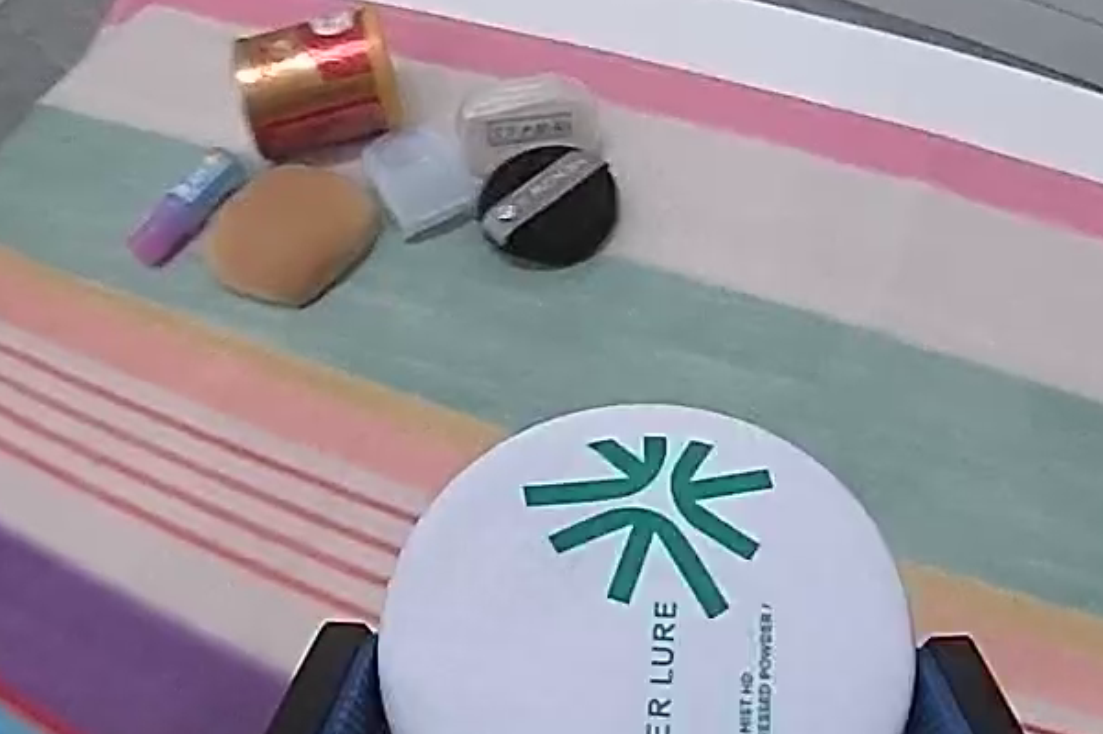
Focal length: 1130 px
Q: camera frame: the location of the tan sponge near column 287, row 237 relative to the purple tube near column 206, row 188, as left/right, up/down, forward/back distances?
A: right 4.0 cm, then down 2.3 cm, then back 1.3 cm
Q: To reach where the round white compact near column 645, row 652 sits, must the black round compact near column 553, row 204 move closer to the camera or farther from the camera?
A: closer
Q: Would a 10 cm gap between the fingers be too small for the tan sponge?
A: no
Q: Which way does the round white compact near column 645, row 652 have to go in the picture to reach the black round compact near column 553, row 204? Up or down?
A: up
